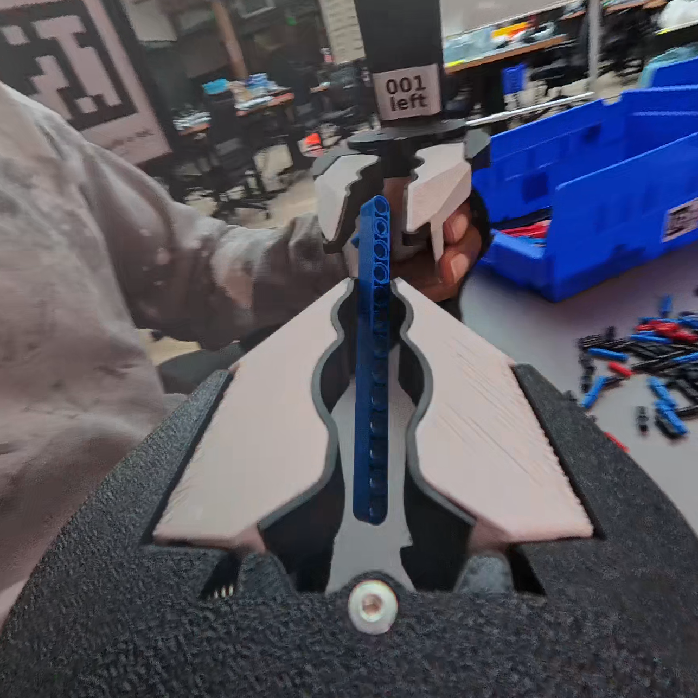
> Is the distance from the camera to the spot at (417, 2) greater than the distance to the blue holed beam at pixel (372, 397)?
yep
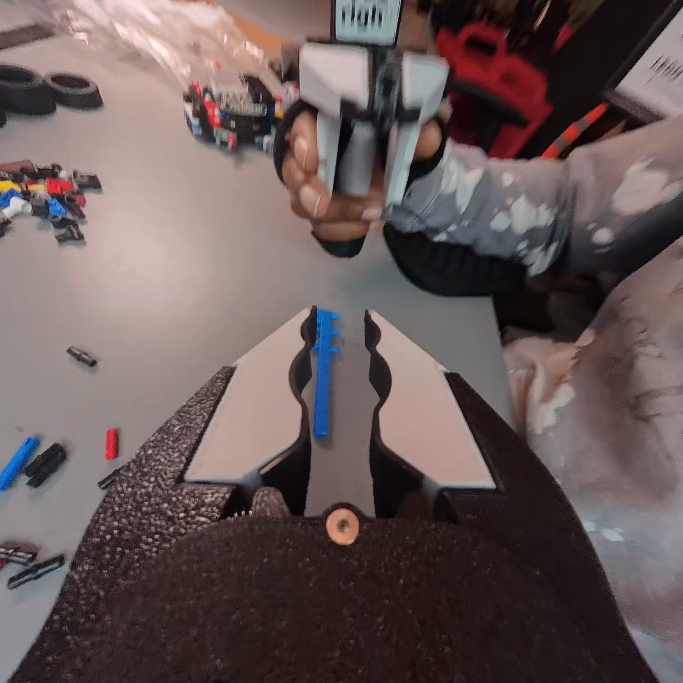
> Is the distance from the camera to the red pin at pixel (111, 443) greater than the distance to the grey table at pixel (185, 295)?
nope
